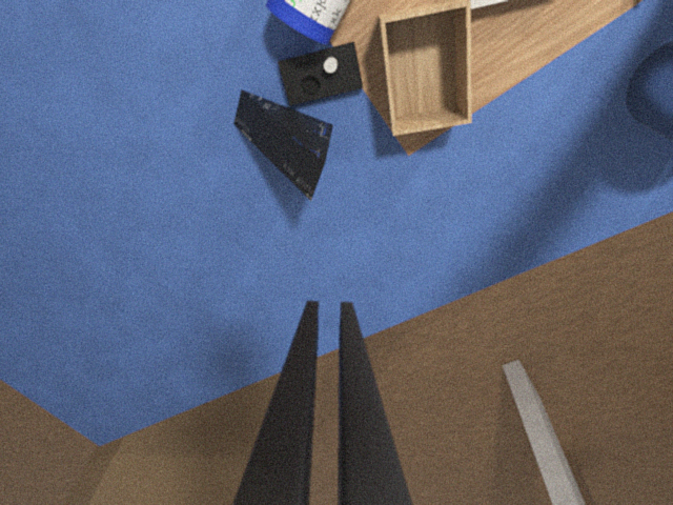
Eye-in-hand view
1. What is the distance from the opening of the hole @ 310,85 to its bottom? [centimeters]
1.1cm
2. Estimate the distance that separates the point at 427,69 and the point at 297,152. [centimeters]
17.2cm
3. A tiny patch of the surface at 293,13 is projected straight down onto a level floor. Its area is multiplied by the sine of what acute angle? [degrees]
83 deg
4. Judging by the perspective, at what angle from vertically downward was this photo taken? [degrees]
33 deg
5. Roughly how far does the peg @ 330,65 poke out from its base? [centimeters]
1.4cm
